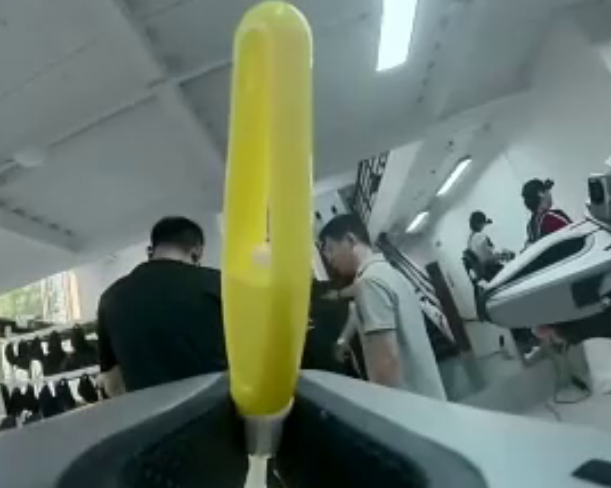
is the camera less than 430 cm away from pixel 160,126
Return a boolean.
true
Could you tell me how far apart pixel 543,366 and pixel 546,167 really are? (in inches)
85.6 in
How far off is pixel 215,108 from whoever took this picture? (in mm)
2224 mm
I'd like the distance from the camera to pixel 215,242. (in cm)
309.7 cm
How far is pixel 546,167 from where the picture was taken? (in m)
3.601 m
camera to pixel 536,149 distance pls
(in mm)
3633 mm
